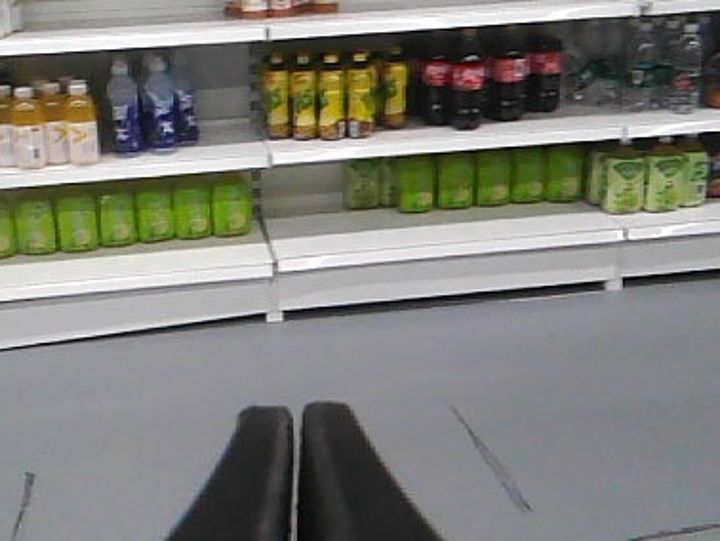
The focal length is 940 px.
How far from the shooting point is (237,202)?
2.367m

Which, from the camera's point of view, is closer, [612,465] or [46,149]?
[612,465]

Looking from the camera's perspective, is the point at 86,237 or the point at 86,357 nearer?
the point at 86,357

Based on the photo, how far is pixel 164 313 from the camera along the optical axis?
7.341 ft

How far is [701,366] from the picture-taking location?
209.8cm

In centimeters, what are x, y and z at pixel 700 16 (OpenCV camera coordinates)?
(87.1, -65.7, 249.1)

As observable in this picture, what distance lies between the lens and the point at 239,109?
249.3cm

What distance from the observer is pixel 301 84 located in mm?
2255

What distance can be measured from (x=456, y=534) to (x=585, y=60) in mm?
1489

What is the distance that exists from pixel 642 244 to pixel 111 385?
136.5 cm

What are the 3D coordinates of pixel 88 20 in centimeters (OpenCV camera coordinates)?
(-67.9, -62.7, 230.1)

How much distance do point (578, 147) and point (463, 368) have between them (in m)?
0.781

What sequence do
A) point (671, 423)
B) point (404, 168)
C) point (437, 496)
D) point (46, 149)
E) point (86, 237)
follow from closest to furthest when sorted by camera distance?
point (437, 496) → point (671, 423) → point (46, 149) → point (86, 237) → point (404, 168)

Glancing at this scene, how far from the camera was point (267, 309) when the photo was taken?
7.519 ft

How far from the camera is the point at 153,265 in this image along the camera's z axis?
2.254 metres

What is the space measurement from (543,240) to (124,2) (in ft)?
3.951

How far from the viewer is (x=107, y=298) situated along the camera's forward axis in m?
2.190

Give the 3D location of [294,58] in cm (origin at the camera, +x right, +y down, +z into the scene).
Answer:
(-16.3, -52.6, 230.8)

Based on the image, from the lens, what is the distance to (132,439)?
1.841m

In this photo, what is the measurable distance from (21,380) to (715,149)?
1829mm

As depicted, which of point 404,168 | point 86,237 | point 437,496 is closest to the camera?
point 437,496

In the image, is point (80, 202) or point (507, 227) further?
point (507, 227)

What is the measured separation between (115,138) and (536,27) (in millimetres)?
1147
